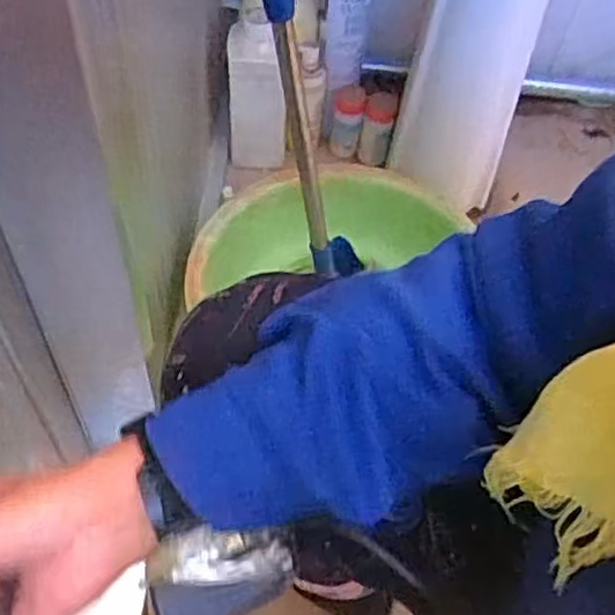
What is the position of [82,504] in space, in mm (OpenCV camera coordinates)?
(-104, 91, 363)

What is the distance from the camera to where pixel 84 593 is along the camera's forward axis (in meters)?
0.376

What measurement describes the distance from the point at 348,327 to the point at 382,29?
32.65 inches

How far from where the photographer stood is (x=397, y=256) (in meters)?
1.040

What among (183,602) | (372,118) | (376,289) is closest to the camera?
(183,602)

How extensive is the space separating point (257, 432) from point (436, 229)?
707 millimetres

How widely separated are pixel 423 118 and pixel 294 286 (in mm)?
621

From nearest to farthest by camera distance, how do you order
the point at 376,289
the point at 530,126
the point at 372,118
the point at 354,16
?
the point at 376,289
the point at 354,16
the point at 372,118
the point at 530,126

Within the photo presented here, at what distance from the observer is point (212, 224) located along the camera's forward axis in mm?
941

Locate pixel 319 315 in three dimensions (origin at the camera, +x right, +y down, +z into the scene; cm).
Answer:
(0.6, 0.4, 39.2)

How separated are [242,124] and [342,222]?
197 millimetres

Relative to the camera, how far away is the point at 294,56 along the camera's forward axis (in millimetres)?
1007

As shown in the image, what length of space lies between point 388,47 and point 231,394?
2.932 ft

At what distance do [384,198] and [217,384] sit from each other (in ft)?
2.187

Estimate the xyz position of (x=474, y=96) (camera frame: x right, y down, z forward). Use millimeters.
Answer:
(217, -274, 1013)

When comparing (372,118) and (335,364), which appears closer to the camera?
(335,364)

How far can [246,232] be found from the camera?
96.7 centimetres

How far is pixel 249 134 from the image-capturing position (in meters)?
1.074

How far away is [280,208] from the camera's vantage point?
0.983m

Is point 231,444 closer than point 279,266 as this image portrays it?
Yes

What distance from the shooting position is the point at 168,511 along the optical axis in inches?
14.42

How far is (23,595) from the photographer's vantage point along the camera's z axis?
36.5 cm
